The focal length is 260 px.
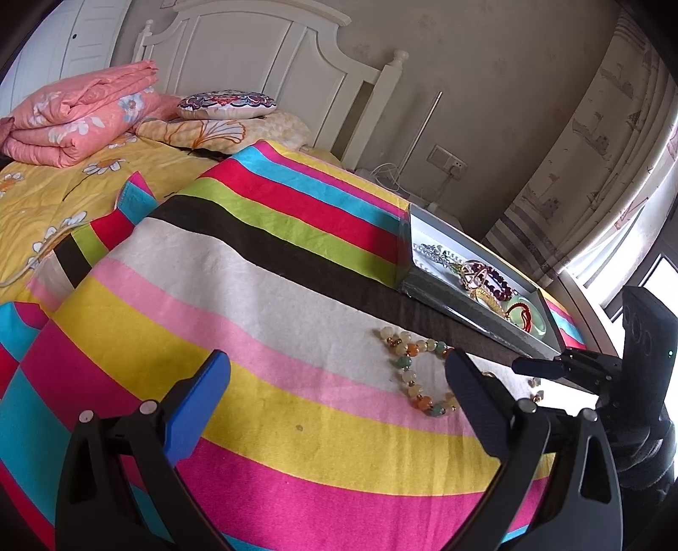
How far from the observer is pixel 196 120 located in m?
0.652

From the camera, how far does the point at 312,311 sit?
0.186m

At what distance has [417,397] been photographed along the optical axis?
161mm

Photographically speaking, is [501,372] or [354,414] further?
[501,372]

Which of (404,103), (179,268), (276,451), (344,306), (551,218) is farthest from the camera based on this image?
(404,103)

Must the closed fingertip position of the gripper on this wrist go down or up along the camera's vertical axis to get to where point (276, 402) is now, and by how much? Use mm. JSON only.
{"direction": "down", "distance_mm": 32}

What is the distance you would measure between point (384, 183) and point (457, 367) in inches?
38.21

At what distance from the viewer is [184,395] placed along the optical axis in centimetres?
7.2

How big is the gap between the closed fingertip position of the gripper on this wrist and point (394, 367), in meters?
0.068

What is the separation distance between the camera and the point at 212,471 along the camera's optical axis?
86mm

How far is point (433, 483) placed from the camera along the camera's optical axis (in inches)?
4.58

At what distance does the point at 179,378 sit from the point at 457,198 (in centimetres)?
121.3

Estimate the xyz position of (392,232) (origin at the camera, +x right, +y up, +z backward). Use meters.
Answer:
(0.072, 0.060, -0.333)

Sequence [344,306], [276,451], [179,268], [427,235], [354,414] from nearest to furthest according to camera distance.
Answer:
[276,451], [354,414], [179,268], [344,306], [427,235]

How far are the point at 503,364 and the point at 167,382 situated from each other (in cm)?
29.3

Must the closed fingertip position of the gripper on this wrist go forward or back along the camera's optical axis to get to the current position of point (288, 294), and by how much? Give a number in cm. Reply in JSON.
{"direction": "forward", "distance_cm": 5.7}

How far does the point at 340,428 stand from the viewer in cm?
13.0

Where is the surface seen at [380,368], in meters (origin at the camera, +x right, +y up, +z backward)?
(0.030, -0.062, -0.171)

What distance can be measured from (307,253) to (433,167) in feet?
3.305

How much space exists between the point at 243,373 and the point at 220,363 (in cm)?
3.3

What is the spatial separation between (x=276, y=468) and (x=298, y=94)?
1.183m

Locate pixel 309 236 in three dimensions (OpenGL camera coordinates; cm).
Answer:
(-2.7, 4.1, -25.2)

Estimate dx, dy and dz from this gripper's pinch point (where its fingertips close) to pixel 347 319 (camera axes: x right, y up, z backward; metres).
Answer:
(0.007, 0.005, -0.063)

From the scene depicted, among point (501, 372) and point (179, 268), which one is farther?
point (501, 372)

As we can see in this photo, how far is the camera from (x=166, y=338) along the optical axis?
124 mm

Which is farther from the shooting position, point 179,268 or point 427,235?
point 427,235

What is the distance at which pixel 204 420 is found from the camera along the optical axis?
79 mm
